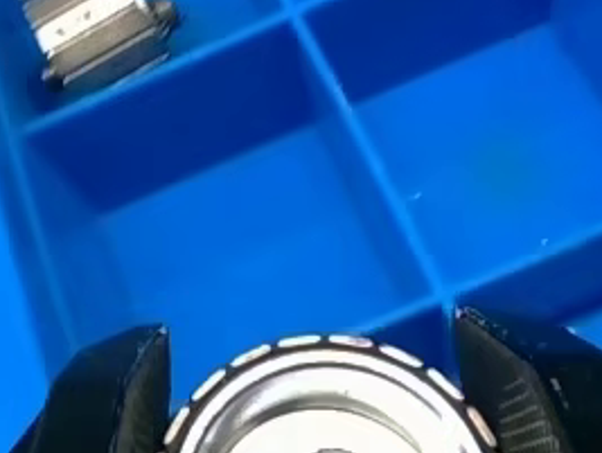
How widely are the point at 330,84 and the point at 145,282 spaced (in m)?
0.055

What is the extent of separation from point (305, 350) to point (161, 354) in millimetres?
18

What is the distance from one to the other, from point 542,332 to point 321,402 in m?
0.025

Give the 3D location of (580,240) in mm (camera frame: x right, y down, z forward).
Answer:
(39, 2, 130)

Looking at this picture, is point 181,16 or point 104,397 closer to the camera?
point 104,397

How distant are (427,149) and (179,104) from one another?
0.163ft

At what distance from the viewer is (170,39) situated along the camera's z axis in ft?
0.635

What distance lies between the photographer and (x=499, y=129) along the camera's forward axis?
175mm

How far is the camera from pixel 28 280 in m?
0.117

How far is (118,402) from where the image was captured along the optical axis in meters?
0.086

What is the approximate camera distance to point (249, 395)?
97 mm

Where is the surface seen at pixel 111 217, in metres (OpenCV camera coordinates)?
(-0.039, -0.002, 0.178)

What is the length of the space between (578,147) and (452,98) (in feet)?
0.085

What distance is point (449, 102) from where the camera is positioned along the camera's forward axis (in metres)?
0.179

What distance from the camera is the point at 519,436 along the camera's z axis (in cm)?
9.0

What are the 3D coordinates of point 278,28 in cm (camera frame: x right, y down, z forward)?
(-0.4, -3.4, 15.2)

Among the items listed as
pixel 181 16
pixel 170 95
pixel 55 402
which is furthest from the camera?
pixel 181 16

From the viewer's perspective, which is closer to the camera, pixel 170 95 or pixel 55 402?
pixel 55 402

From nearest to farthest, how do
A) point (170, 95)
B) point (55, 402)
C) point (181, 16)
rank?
point (55, 402) → point (170, 95) → point (181, 16)

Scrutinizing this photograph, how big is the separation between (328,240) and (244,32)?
4.3 cm

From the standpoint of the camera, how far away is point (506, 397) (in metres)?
0.096

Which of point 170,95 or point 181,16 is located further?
point 181,16

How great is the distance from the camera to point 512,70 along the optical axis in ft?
0.589
